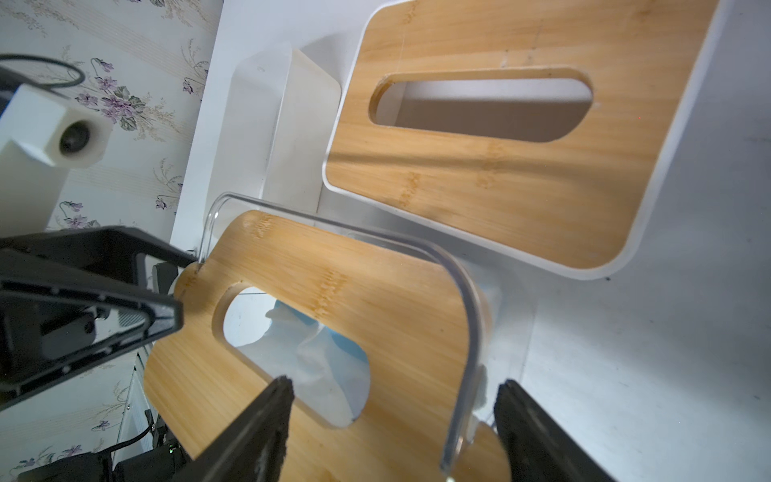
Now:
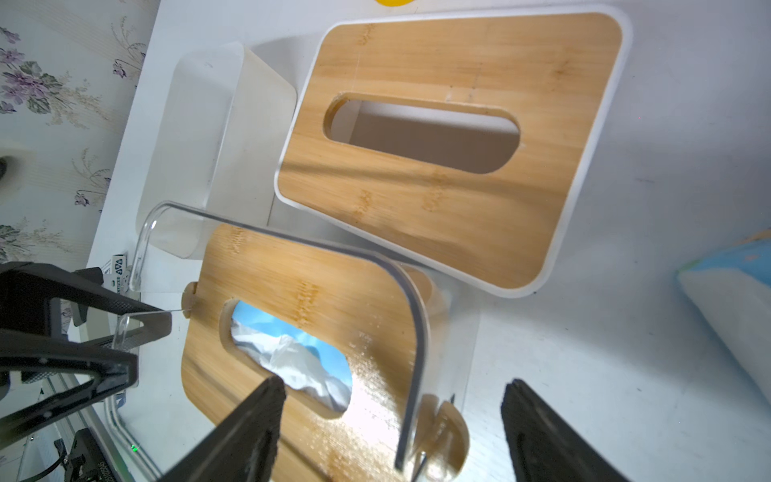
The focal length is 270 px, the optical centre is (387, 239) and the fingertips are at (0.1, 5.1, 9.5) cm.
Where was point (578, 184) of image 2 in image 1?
[672, 142]
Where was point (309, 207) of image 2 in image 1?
[356, 193]
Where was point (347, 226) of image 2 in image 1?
[395, 210]
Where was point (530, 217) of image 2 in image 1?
[609, 186]
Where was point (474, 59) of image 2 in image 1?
[533, 17]
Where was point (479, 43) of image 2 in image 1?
[538, 1]
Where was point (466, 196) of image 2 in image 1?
[527, 168]
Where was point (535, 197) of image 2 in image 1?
[615, 163]
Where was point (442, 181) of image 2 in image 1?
[498, 154]
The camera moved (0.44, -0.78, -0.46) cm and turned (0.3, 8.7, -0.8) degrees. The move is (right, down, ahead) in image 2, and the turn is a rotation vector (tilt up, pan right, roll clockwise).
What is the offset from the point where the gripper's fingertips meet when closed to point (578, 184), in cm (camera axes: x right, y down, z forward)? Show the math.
Same point in image 1: (672, 142)
Lens distortion: small
With the camera's turn undone = (672, 142) rotated by (-0.3, -8.7, 0.8) degrees = (598, 159)
Disparity in y = 159 - 184 = -25 px
Pixels from centre = 159 - 239 = -80 px
Depth = (focal length · move down - pixels from centre · move ahead) / disparity = (270 · (-0.78) - (-80) · (-0.46)) / (-25) = (-210.6 - 36.8) / (-25) = -247.4 / (-25) = 9.9 cm
Right of the camera = (x - centre x) · depth / focal length = (578 - 387) · 9.9 / 270 = 7.0 cm
Down from the camera = (y - centre y) · depth / focal length = (184 - 239) · 9.9 / 270 = -2.0 cm
From the fingertips = (right, down, depth) - fingertips = (7.0, -2.0, 9.9) - (0.1, 5.1, 9.5) = (6.9, -7.1, 0.4) cm
Between the fingers? no
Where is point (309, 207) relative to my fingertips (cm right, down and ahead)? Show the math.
Same point in image 1: (356, 193)
Lens distortion: small, but non-square pixels can throw off triangulation
Depth by eye ≈ 17.0 cm
Right of the camera = (x - centre x) · depth / focal length = (309 - 387) · 17.0 / 270 = -4.9 cm
Down from the camera = (y - centre y) · depth / focal length = (207 - 239) · 17.0 / 270 = -2.0 cm
From the fingertips = (right, down, depth) - fingertips = (-4.9, -2.0, 17.0) - (0.1, 5.1, 9.5) = (-5.0, -7.1, 7.5) cm
Between the fingers? no
